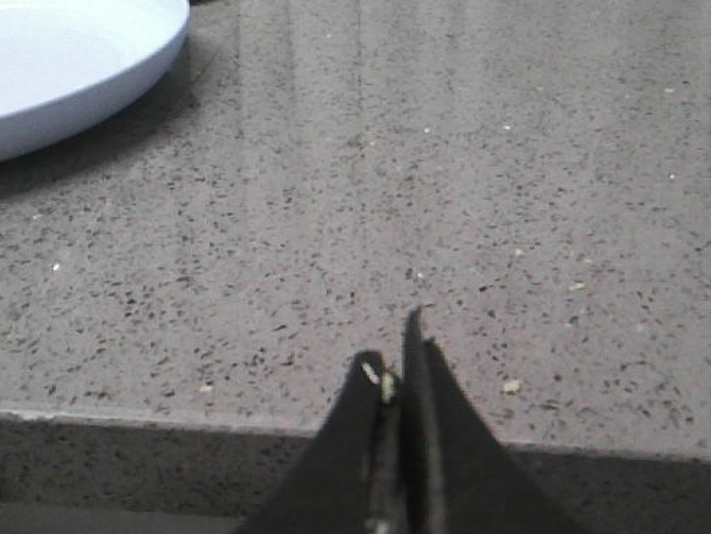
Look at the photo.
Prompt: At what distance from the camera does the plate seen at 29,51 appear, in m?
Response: around 0.371 meters

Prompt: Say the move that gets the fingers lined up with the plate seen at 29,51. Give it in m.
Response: 0.189 meters to the left, 0.016 meters up

